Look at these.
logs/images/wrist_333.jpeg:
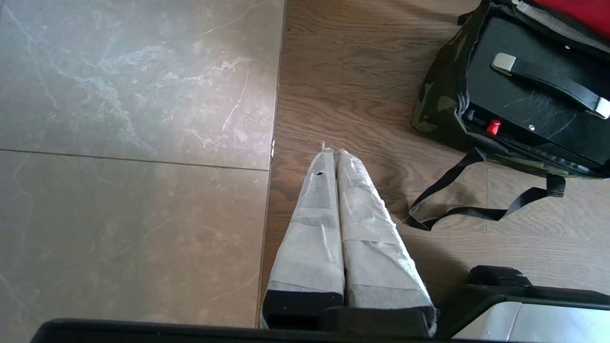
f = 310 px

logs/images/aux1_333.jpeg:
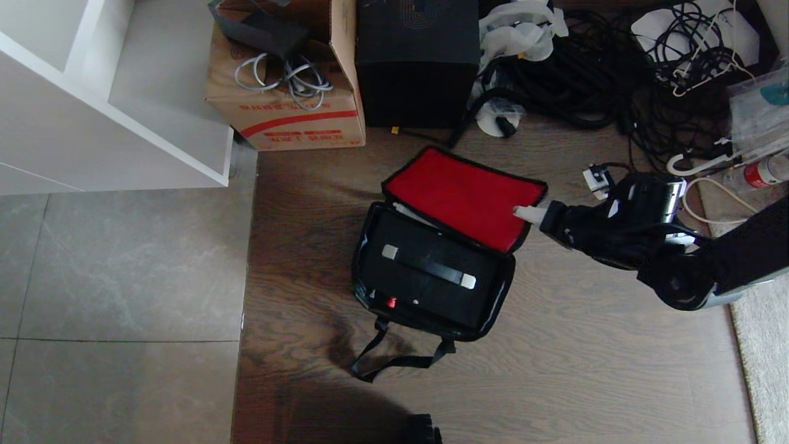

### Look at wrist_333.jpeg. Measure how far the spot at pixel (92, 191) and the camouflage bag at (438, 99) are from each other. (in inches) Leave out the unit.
26.7

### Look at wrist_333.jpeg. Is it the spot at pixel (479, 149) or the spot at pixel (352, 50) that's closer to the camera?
spot at pixel (479, 149)

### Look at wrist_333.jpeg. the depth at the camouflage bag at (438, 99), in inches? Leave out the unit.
20.6

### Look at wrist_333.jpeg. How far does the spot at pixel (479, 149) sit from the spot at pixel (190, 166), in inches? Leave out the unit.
20.7

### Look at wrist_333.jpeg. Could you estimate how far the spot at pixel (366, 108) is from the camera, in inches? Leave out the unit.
24.7

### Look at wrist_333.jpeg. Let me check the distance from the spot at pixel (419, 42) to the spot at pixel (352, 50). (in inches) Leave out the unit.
5.5

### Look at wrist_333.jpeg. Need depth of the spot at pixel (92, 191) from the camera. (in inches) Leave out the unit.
23.8

